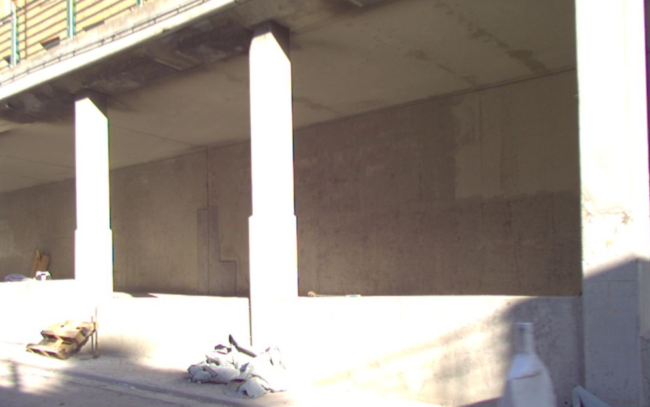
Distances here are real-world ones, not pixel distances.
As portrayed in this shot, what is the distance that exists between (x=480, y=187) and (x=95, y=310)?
272 inches

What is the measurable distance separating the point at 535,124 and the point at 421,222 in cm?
258

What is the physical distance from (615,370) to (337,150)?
876 cm

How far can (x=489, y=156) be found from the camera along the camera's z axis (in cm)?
1159

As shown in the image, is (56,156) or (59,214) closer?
(56,156)

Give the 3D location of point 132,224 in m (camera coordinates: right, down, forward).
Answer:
(-5.27, 0.55, 17.54)

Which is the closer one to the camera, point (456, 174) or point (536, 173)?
point (536, 173)

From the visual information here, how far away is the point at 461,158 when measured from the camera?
39.1 ft

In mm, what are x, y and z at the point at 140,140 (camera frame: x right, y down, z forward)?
(-4293, -1404, 15037)

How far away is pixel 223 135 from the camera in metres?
14.8

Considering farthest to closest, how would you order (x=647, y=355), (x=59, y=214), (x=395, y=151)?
(x=59, y=214), (x=395, y=151), (x=647, y=355)

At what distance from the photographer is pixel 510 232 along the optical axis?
1121cm

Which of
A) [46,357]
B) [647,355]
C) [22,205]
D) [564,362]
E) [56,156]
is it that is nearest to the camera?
[647,355]

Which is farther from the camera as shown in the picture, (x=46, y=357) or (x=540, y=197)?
(x=540, y=197)

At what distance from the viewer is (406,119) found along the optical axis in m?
12.6

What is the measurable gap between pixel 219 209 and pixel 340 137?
3811 millimetres

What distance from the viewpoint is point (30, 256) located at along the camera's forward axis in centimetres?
2064

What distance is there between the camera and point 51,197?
2017cm

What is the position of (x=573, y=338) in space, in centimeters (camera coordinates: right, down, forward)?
(221, 117, 581)

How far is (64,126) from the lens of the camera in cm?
1369

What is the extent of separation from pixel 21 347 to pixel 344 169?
7.04 m

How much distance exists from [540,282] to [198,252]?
8439mm

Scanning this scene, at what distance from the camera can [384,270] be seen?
12.7 meters
